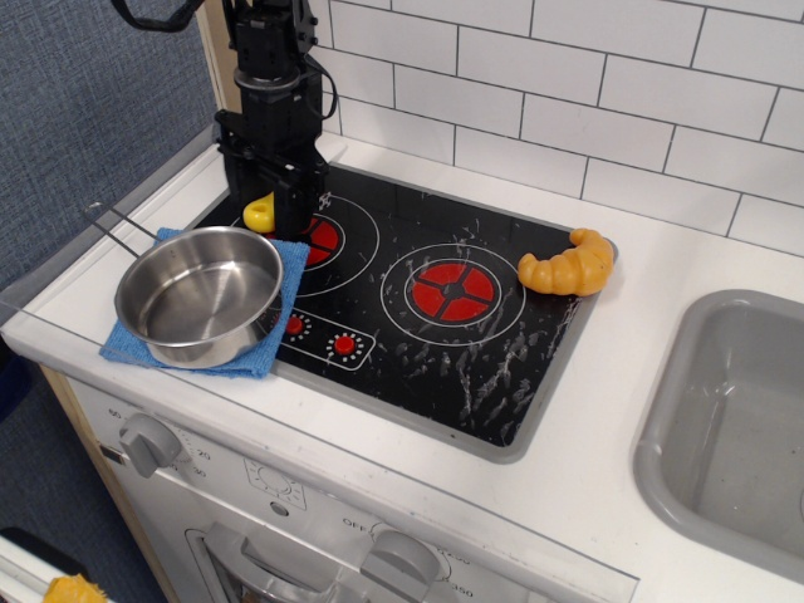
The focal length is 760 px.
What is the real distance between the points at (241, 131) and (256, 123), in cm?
2.5
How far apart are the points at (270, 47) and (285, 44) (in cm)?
0.9
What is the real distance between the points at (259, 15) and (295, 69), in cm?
4.0
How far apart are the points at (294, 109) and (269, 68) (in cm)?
3.3
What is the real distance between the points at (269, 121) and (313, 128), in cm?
3.9
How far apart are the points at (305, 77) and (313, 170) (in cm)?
5.8
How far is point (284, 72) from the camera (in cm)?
45.2
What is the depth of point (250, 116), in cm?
47.6
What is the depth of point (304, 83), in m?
0.472
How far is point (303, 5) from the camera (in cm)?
44.3
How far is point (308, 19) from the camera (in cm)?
45.6
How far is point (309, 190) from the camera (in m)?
0.480
